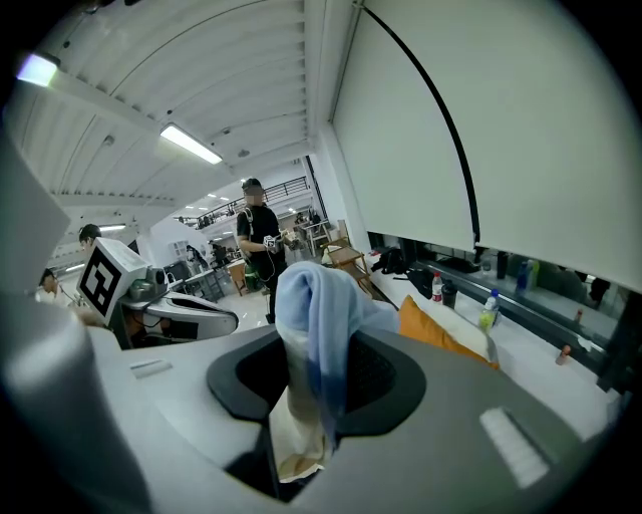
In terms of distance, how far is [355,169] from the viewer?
1816 mm

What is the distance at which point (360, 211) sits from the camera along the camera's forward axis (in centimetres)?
219.8

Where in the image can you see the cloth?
(312,331)

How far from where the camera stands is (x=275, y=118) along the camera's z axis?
1.893m

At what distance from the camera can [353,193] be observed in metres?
2.178

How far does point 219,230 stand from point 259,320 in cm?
378.8

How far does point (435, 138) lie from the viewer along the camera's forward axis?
0.572 m

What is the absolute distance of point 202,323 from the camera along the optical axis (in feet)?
0.436

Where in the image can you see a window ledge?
(524,346)

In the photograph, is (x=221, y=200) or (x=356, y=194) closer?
(x=356, y=194)

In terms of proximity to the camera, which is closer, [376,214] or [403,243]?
[403,243]

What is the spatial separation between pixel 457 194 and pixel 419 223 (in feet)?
1.334

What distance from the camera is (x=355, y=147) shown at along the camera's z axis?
1.558m

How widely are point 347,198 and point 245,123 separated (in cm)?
197.0

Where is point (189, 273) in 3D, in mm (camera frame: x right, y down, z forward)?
(-4365, 613, 4122)

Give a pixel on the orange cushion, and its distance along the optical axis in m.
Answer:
(440, 332), 0.466 m

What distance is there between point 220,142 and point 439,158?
9.644ft

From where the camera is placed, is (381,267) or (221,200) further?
(221,200)

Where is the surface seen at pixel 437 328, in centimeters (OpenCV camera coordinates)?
(46.9, 29.6, 48.9)

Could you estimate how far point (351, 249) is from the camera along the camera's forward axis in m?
1.774
